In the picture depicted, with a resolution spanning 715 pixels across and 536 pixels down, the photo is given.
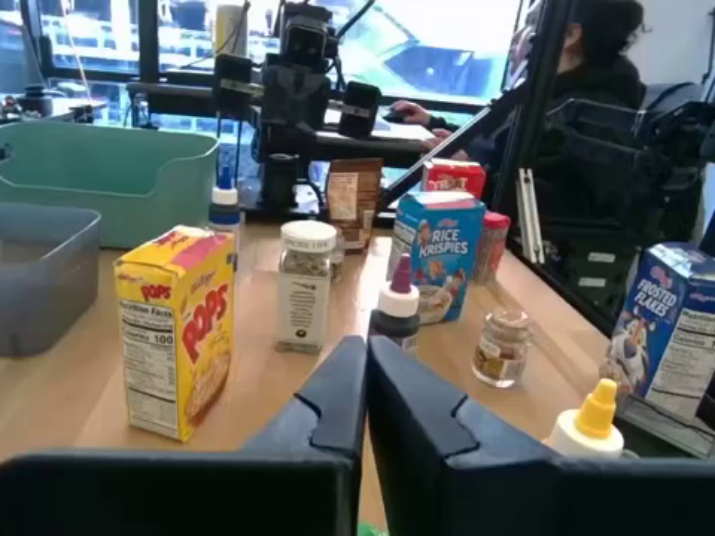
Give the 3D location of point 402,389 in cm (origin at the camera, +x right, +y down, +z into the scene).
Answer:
(0.7, 1.9, 7.7)

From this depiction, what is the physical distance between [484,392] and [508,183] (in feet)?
1.503

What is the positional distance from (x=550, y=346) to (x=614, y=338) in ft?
0.231

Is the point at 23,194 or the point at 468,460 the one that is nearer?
the point at 468,460

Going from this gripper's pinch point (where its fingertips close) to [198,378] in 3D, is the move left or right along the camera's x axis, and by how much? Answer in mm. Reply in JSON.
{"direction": "left", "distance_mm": 105}

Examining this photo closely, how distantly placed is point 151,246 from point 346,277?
1.073 ft

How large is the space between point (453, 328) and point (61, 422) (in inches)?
14.07

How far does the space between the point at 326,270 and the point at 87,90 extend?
10.107 feet

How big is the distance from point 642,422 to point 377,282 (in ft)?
0.987

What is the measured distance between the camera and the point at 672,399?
37.3cm

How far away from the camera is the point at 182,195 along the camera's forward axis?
54.3 centimetres

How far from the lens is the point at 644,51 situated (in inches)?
131.17

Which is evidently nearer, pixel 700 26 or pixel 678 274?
pixel 678 274

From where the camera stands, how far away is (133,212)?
535 mm

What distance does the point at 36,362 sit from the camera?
1.170ft

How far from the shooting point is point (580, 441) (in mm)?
217

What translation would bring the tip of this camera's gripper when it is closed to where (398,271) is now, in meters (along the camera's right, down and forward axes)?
(0.026, -0.018, 0.221)

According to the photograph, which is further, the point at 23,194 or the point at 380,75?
the point at 380,75

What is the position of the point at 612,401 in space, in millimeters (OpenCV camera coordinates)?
(111, 58, 219)

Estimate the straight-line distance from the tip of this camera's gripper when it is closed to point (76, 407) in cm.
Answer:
29.9

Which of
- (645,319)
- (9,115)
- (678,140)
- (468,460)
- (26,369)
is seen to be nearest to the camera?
(468,460)

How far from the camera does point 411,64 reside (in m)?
3.340

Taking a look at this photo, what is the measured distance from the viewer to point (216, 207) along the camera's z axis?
20.48 inches

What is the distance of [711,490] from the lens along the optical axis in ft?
0.120

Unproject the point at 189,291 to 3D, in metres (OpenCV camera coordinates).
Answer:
(-0.099, 0.013, 0.276)

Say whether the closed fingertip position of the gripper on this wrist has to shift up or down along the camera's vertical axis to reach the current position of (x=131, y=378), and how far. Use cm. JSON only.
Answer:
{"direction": "down", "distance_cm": 4.9}

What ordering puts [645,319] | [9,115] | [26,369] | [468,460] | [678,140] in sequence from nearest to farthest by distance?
[468,460], [26,369], [645,319], [678,140], [9,115]
